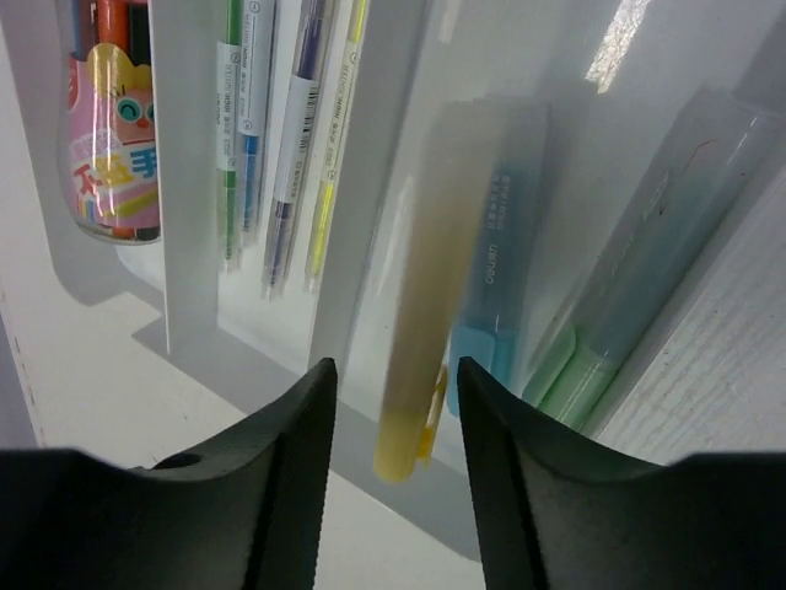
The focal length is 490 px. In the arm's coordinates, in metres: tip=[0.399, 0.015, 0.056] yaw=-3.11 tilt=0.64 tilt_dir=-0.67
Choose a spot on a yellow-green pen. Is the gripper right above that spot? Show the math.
Yellow-green pen: at (332, 156)
Going straight down, the gripper lands at: (409, 349)
Gap right in the picture: about -0.052 m
Gap up in the picture: about 0.050 m
Picture right, in the arm's axes = (cos(yaw), sin(yaw)) = (cos(-3.11), sin(-3.11)) = (-1.000, -0.032)
Picture up, in the arm's axes = (-sin(yaw), cos(yaw)) = (0.032, -1.000)
Move = gap right * picture right + gap up * picture up = -0.052 * (-1.000, -0.032) + 0.050 * (0.032, -1.000) = (0.054, -0.048) m
Target = tip + move = (0.399, 0.015) + (0.054, -0.048) = (0.453, -0.033) m
Length of the move = sqrt(0.054^2 + (-0.048)^2) = 0.072 m
Lined up (within 0.02 m)? 0.072 >= 0.02, so no
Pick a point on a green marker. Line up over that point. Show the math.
Green marker: at (227, 73)
Going straight down, the gripper lands at: (409, 349)
Gap right in the picture: about -0.098 m
Gap up in the picture: about 0.078 m
Picture right, in the arm's axes = (cos(yaw), sin(yaw)) = (cos(-3.11), sin(-3.11)) = (-1.000, -0.032)
Picture up, in the arm's axes = (-sin(yaw), cos(yaw)) = (0.032, -1.000)
Move = gap right * picture right + gap up * picture up = -0.098 * (-1.000, -0.032) + 0.078 * (0.032, -1.000) = (0.100, -0.075) m
Target = tip + move = (0.399, 0.015) + (0.100, -0.075) = (0.499, -0.060) m
Length of the move = sqrt(0.100^2 + (-0.075)^2) = 0.125 m
Already lined up (within 0.02 m)? 0.125 >= 0.02, so no
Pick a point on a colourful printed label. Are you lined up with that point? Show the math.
Colourful printed label: at (113, 159)
Going straight down, the gripper lands at: (409, 349)
Gap right in the picture: about -0.127 m
Gap up in the picture: about 0.049 m
Picture right, in the arm's axes = (cos(yaw), sin(yaw)) = (cos(-3.11), sin(-3.11)) = (-1.000, -0.032)
Picture up, in the arm's axes = (-sin(yaw), cos(yaw)) = (0.032, -1.000)
Move = gap right * picture right + gap up * picture up = -0.127 * (-1.000, -0.032) + 0.049 * (0.032, -1.000) = (0.129, -0.045) m
Target = tip + move = (0.399, 0.015) + (0.129, -0.045) = (0.528, -0.030) m
Length of the move = sqrt(0.129^2 + (-0.045)^2) = 0.137 m
Lined up (within 0.02 m)? 0.137 >= 0.02, so no
